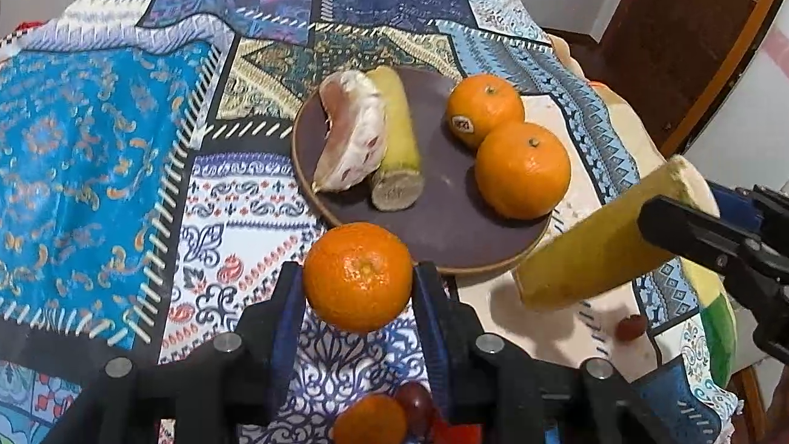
- In a depth image where larger numbers mean farther from the camera, which would have the smaller value, the peeled pale fruit segment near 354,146 or the small orange near 358,272?
- The small orange.
- Rebuilding this photo as paper cutout layers, should the peeled pale fruit segment be placed behind the red tomato near 456,442?
- Yes.
